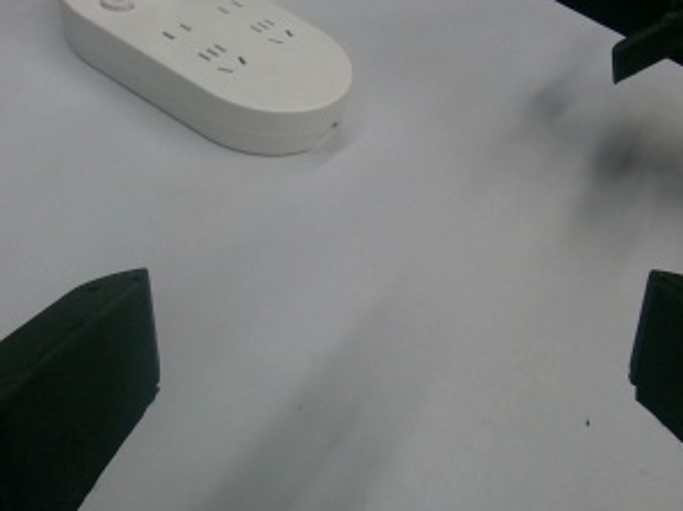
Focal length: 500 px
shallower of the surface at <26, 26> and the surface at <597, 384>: The surface at <597, 384>
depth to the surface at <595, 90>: 41.2 centimeters
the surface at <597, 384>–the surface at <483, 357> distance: 6.0 centimeters
